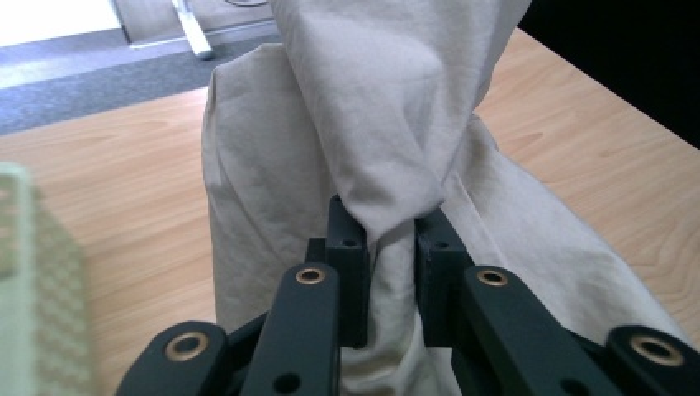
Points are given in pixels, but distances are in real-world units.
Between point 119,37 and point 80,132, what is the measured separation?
149.9 cm

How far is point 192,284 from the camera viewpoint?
0.852ft

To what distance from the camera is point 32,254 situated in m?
0.181

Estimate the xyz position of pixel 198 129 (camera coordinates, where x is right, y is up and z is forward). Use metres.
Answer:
(-0.150, 0.068, 0.354)

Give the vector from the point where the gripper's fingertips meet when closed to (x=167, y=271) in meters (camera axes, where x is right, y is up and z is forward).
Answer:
(-0.145, -0.047, 0.151)

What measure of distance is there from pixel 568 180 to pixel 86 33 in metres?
1.864

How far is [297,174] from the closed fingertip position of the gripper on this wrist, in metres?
0.035

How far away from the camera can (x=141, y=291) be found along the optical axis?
0.833 ft

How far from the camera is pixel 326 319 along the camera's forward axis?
0.059 m

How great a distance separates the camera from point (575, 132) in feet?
1.311

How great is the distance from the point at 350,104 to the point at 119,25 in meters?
1.830

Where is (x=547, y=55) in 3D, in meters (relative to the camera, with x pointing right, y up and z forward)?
(0.273, 0.198, 0.492)

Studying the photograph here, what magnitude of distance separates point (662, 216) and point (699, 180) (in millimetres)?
81

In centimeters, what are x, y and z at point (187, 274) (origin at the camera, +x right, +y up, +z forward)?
(-12.0, -5.6, 26.4)

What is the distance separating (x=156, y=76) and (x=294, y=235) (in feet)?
5.027

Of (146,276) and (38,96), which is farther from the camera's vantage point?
(38,96)

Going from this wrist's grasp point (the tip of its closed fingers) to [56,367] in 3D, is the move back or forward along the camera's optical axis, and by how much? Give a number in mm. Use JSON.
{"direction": "forward", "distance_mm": 63}

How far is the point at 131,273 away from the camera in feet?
0.858

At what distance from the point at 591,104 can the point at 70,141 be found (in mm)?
569

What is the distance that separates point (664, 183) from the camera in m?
0.363

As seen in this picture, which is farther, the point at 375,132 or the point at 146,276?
the point at 146,276

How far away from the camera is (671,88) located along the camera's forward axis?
0.834 meters

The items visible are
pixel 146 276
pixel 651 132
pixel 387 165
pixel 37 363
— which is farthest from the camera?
pixel 651 132

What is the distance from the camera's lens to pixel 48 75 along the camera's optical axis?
133.1 cm

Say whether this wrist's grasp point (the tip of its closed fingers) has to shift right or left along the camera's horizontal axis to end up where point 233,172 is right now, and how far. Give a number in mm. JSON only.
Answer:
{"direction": "left", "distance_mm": 51}

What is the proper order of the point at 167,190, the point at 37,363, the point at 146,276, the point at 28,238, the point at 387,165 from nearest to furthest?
the point at 387,165, the point at 37,363, the point at 28,238, the point at 146,276, the point at 167,190

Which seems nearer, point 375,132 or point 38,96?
point 375,132
